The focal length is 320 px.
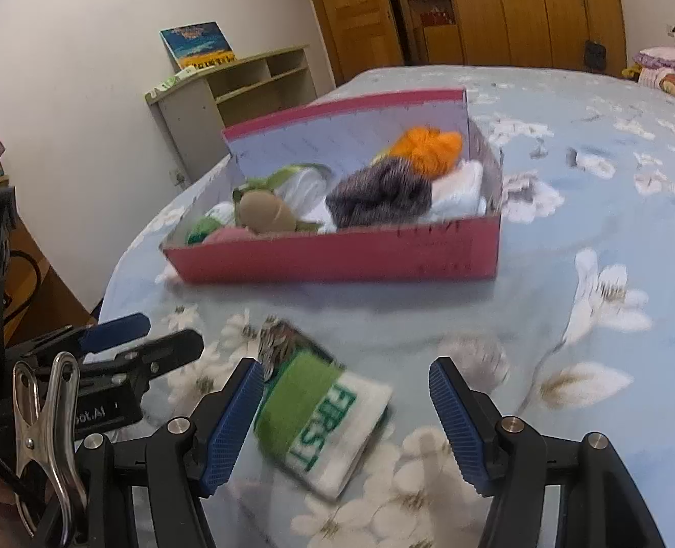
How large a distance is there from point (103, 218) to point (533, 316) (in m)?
1.552

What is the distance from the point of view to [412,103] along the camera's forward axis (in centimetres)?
26.6

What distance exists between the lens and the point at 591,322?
0.138 metres

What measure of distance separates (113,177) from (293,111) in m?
1.332

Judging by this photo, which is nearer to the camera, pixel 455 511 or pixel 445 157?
pixel 455 511

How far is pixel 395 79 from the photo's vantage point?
88.6 cm

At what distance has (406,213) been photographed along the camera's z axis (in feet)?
0.636

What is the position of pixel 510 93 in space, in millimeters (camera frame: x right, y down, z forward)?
(387, -414, 552)

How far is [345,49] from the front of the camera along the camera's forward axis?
9.188 feet

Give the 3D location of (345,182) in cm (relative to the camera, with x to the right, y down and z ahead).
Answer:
(0.5, -6.3, 21.3)

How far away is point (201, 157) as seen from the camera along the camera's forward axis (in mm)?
1431

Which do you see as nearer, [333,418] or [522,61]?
[333,418]

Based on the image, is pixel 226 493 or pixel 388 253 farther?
pixel 388 253

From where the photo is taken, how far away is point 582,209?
0.690 feet

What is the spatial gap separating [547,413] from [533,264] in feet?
0.354

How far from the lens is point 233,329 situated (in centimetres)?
22.1

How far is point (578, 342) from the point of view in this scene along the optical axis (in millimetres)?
134

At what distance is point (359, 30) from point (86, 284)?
127.21 inches

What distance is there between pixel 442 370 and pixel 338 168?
0.950ft

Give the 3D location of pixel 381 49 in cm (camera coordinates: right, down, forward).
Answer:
(42.4, -229.0, 258.9)

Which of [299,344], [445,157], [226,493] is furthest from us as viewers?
[445,157]

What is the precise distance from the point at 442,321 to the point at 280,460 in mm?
121

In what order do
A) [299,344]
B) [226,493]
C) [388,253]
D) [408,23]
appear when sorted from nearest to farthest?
[226,493] < [299,344] < [388,253] < [408,23]
